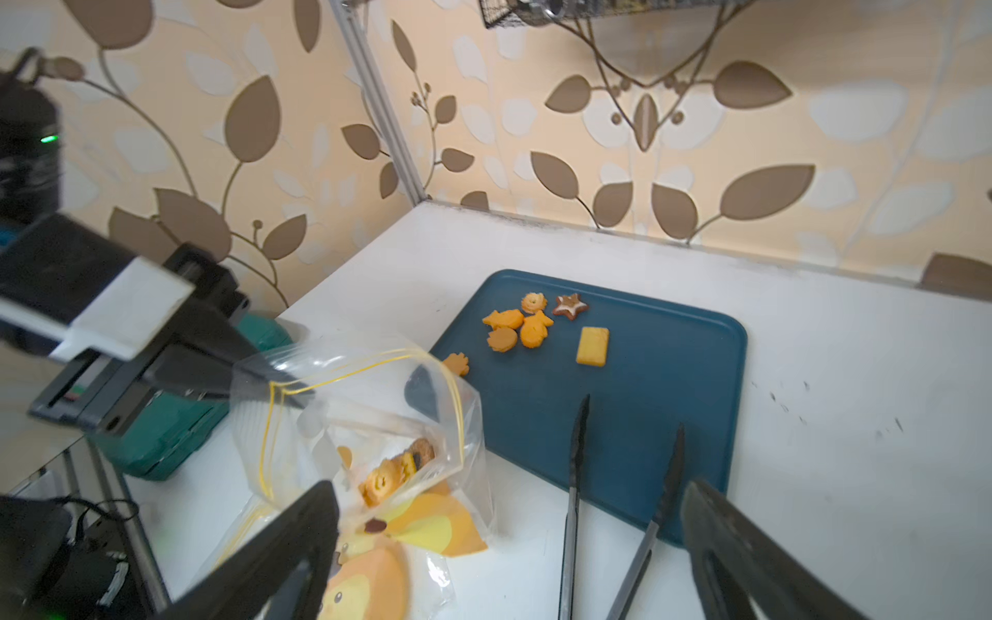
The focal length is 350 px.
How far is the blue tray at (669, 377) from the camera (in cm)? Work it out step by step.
Physical size ≈ 30.7 cm
Edge pixels: (467, 375), (734, 432)
Size in pixels = √((734 - 467)² + (432 - 375)²) = 273 px
Distance from the camera = focal length × physical size / size in pixels = 350 × 30.7 / 273 = 39.4 cm
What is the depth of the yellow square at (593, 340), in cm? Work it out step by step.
Physical size ≈ 5.0 cm
Edge pixels: (590, 365), (595, 327)
Size in pixels = √((595 - 590)² + (365 - 327)²) = 38 px
Distance from the camera = focal length × physical size / size in pixels = 350 × 5.0 / 38 = 46.1 cm
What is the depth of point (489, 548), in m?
0.331
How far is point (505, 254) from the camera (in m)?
0.664
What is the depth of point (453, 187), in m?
0.801
